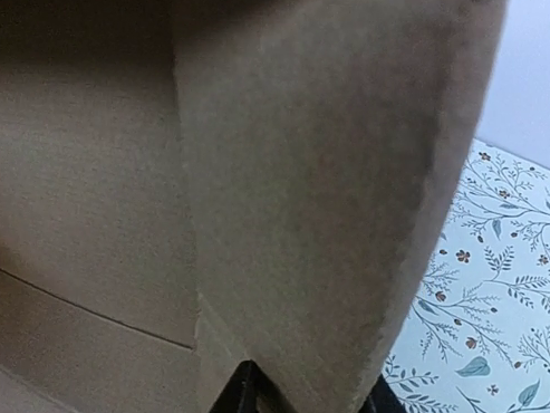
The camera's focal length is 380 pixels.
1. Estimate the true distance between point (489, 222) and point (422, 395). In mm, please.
228 millimetres
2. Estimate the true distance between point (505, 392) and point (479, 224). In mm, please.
198 millimetres
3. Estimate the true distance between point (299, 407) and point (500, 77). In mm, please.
515 millimetres
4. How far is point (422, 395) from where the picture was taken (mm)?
273 millimetres
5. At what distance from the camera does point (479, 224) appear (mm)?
396 millimetres
